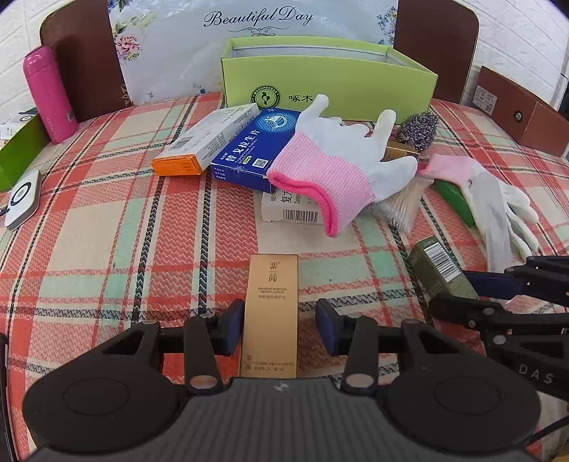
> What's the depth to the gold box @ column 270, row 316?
0.13 metres
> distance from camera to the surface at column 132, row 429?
0.04 metres
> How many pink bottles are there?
One pink bottle.
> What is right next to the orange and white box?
A blue box is right next to the orange and white box.
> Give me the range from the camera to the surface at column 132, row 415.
0.04 metres
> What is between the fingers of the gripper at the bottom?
A tall, narrow tan box is between its fingers.
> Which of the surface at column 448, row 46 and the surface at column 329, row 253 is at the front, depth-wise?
the surface at column 329, row 253
